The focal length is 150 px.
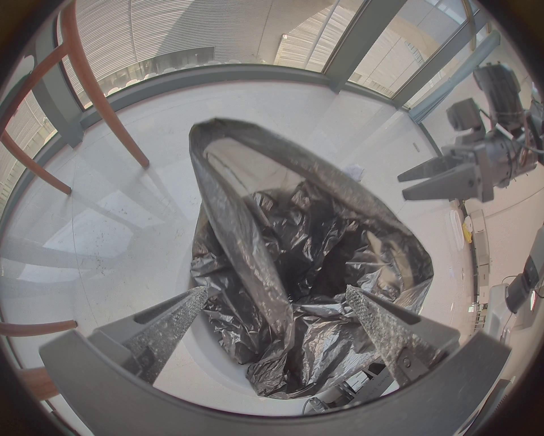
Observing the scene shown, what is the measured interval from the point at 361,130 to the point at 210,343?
3.671 ft

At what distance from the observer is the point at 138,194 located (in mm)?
315

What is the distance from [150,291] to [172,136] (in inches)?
17.92

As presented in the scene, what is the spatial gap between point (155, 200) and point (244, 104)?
0.492 metres

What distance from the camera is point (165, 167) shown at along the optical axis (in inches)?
13.92

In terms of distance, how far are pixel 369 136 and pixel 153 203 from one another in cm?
105.2

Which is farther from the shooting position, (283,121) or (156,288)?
(283,121)

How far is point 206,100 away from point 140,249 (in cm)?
57.2

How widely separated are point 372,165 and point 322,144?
303 millimetres

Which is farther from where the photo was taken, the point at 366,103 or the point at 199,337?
the point at 366,103

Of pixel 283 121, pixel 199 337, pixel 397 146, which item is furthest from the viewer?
pixel 397 146

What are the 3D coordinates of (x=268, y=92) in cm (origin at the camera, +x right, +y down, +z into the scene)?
(-1.2, -59.6, 56.6)

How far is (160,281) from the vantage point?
0.280 m

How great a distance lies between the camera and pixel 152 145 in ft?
1.171

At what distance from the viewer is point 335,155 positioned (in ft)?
1.791

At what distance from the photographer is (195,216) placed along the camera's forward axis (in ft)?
1.148

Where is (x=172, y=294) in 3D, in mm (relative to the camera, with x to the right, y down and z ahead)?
(-230, 176, 280)

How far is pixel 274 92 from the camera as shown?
0.575 m

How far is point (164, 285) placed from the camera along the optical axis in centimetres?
28.0

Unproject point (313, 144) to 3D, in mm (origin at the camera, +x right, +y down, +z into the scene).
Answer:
(165, -286, 527)

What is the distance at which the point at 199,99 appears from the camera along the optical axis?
452 mm

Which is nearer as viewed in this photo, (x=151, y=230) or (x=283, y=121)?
(x=151, y=230)

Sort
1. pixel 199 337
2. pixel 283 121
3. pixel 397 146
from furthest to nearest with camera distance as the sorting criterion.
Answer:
pixel 397 146
pixel 283 121
pixel 199 337
